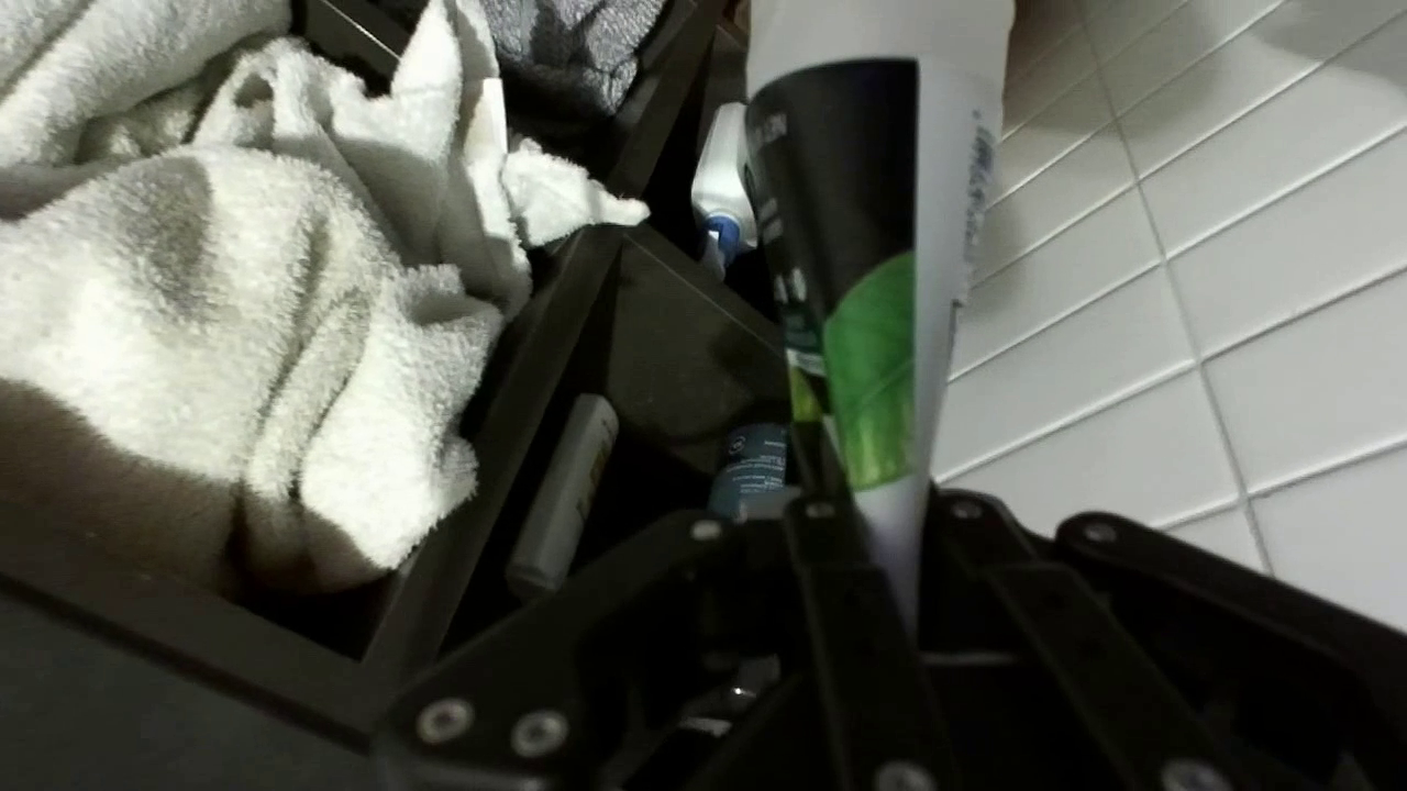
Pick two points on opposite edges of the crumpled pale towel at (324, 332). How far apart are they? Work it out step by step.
Physical size ≈ 20.3 cm
Edges: (324, 59), (324, 589)
Apparent size = 589 − 59 = 530 px
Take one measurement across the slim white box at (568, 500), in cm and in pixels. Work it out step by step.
Physical size ≈ 3.0 cm
Edges: (539, 489), (589, 509)
Apparent size = √((589 − 539)² + (509 − 489)²) = 54 px
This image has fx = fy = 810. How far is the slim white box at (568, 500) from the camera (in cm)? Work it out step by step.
Depth = focal length × physical size ÷ apparent size = 810 × 3.0 ÷ 54 = 45.0 cm
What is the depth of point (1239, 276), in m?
0.370
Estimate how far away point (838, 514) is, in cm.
12.7
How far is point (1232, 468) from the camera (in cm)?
32.0
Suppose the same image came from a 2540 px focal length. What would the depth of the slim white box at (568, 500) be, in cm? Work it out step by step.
Depth = focal length × physical size ÷ apparent size = 2540 × 3.0 ÷ 54 = 141.1 cm
